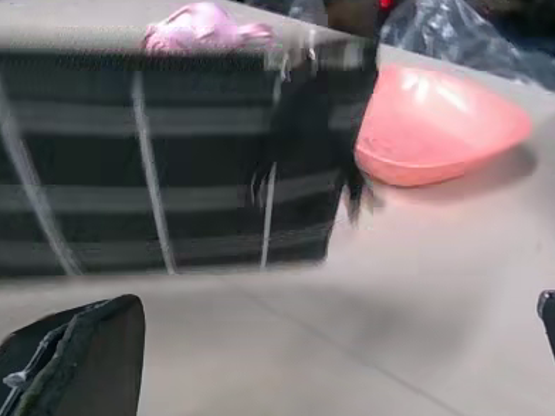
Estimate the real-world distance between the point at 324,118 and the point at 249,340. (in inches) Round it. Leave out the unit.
5
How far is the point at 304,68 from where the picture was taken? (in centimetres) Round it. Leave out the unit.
16
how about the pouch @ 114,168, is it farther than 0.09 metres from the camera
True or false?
True
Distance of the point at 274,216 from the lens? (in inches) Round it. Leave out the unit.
8
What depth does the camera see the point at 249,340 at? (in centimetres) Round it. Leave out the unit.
26
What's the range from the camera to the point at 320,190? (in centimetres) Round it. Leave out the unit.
19
